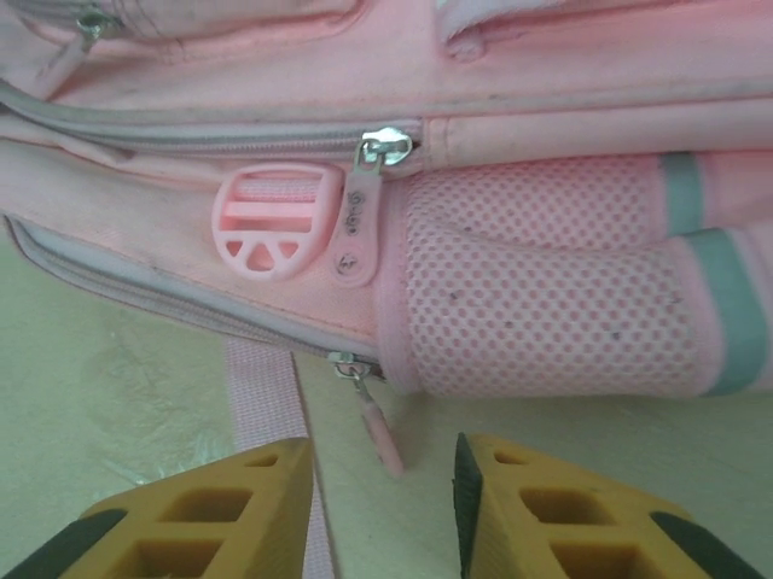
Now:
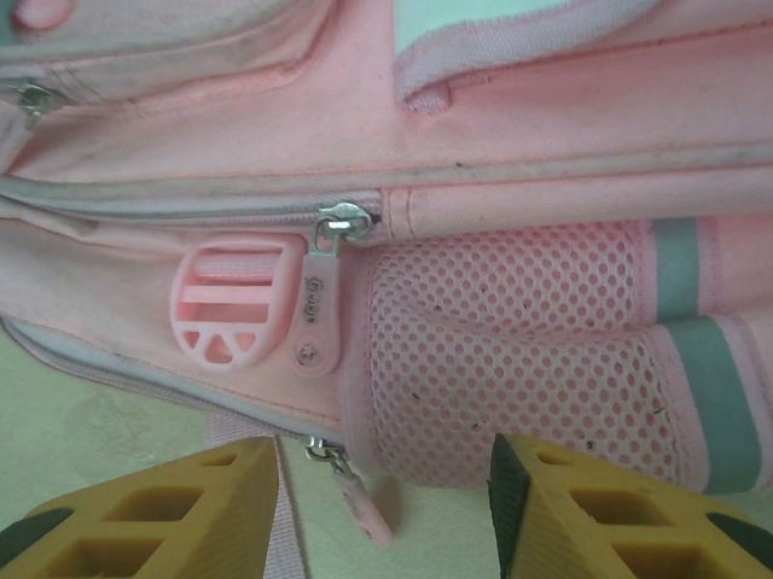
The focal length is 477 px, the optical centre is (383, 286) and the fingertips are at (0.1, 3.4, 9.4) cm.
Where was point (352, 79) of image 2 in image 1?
[395, 30]
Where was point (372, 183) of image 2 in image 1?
[413, 112]
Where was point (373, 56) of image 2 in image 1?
[416, 11]
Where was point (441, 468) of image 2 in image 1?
[475, 366]
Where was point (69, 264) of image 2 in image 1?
[108, 183]
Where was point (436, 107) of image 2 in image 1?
[473, 53]
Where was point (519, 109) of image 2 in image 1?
[547, 53]
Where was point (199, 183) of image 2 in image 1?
[247, 111]
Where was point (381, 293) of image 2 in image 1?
[416, 214]
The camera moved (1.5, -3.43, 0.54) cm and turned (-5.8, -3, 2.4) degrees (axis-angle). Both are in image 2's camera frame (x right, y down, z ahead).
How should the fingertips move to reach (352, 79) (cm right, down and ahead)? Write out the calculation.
Match in image 1: (395, 30)
Lens distortion: small
Without the rotation = (395, 30) rotated by (5.8, 3, -2.4) degrees = (409, -38)
Disparity in y = -38 − 79 = -117 px
Pixels from centre = -38 − 286 = -324 px
Depth = (focal length × move down − pixels from centre × move ahead) ÷ disparity = (477 × (-3.43) − (-324) × 0.54) ÷ (-117) = (-1636.11 − (-174.96)) ÷ (-117) = -1461.15 ÷ (-117) = 12.5 cm
Right of the camera = (x − centre x) × depth ÷ focal length = (352 − 383) × 12.5 ÷ 477 = -0.8 cm
Down from the camera = (y − centre y) × depth ÷ focal length = (79 − 286) × 12.5 ÷ 477 = -5.4 cm
Offset = (right, down, depth) − fingertips = (-0.8, -5.4, 12.5) − (0.1, 3.4, 9.4) = (-0.9, -8.8, 3.1) cm
Would closing now pinch that exact spot? no
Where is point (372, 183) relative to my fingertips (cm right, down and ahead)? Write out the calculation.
Match in image 1: (413, 112)
Lens distortion: small
Without the rotation = (413, 112) rotated by (5.8, 3, -2.4) degrees = (431, 52)
Disparity in y = 52 − 183 = -131 px
Pixels from centre = 52 − 286 = -234 px
Depth = (focal length × move down − pixels from centre × move ahead) ÷ disparity = (477 × (-3.43) − (-234) × 0.54) ÷ (-131) = (-1636.11 − (-126.36)) ÷ (-131) = -1509.75 ÷ (-131) = 11.5 cm
Right of the camera = (x − centre x) × depth ÷ focal length = (372 − 383) × 11.5 ÷ 477 = -0.3 cm
Down from the camera = (y − centre y) × depth ÷ focal length = (183 − 286) × 11.5 ÷ 477 = -2.5 cm
Offset = (right, down, depth) − fingertips = (-0.3, -2.5, 11.5) − (0.1, 3.4, 9.4) = (-0.4, -5.9, 2.1) cm
Would closing now pinch that exact spot? no
